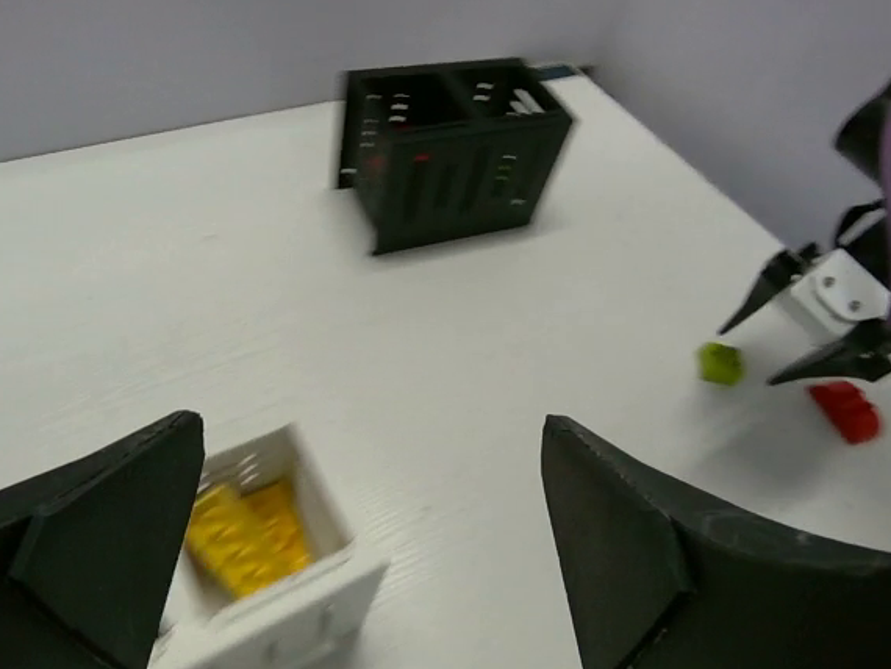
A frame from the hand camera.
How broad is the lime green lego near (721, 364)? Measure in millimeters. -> It's about 37 mm across.
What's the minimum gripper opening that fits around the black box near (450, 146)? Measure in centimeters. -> My estimate is 21.7 cm.
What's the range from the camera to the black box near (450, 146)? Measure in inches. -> I'd estimate 20.4 in.
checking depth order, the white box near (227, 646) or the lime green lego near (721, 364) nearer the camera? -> Pretty sure it's the white box.
